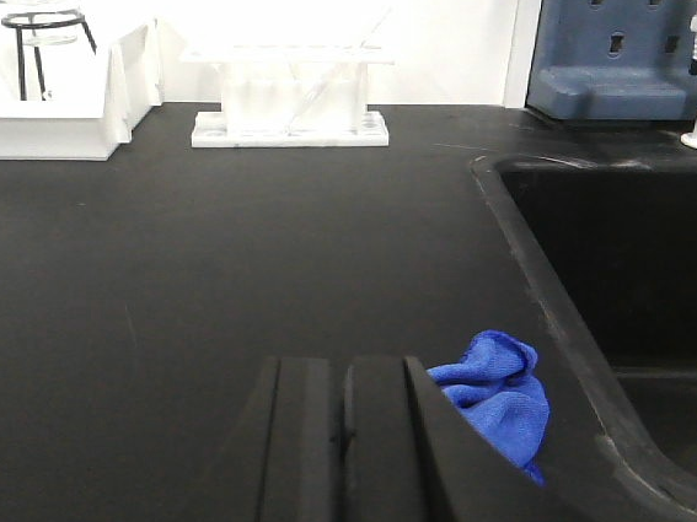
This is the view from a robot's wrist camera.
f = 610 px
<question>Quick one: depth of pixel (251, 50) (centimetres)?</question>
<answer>66.0 cm.</answer>
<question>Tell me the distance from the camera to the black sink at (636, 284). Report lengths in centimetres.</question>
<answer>73.1 cm.</answer>
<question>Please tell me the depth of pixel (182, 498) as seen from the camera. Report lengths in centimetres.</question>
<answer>29.0 cm.</answer>
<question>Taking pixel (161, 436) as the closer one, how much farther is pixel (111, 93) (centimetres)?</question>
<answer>29.7 cm.</answer>
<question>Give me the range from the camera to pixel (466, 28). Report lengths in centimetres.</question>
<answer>78.4 cm.</answer>
